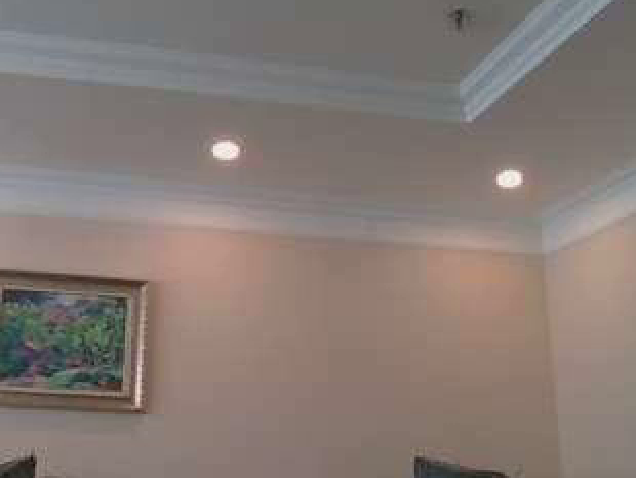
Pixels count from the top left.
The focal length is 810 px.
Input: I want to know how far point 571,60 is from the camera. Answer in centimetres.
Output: 315.0
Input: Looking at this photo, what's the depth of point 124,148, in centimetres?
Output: 371.4
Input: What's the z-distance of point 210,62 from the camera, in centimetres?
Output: 323.9
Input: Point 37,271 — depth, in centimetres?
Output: 375.5
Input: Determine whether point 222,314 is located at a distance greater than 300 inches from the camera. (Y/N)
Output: N
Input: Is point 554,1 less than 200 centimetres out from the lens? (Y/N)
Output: N
